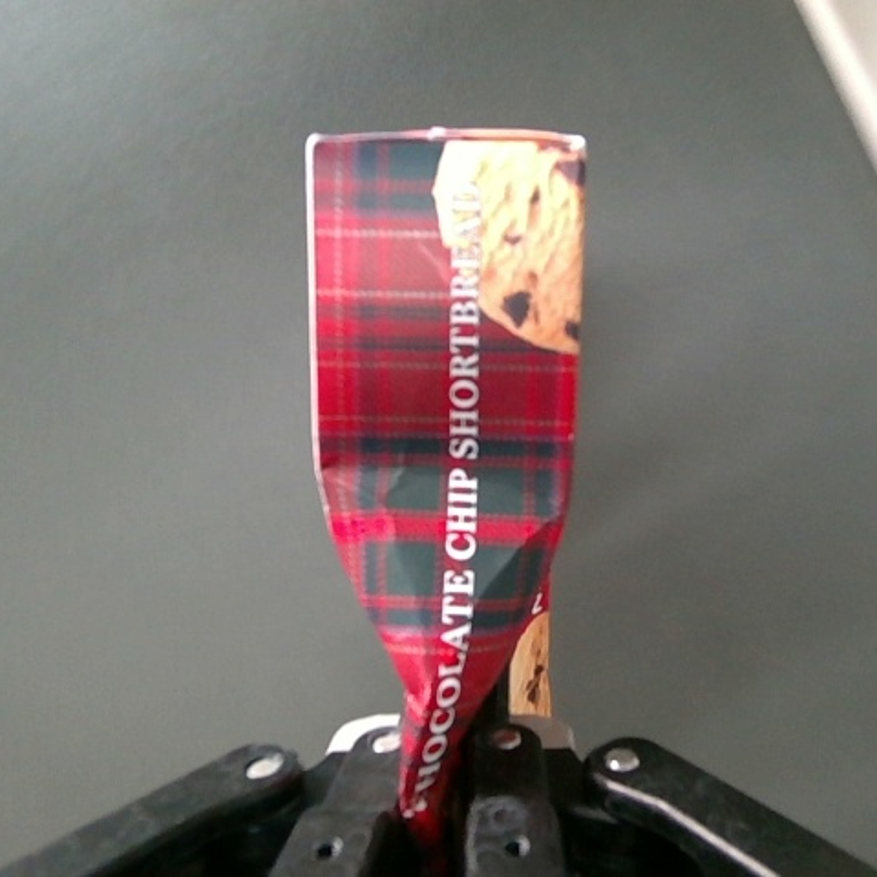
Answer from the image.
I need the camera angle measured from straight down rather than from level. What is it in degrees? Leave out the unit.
12
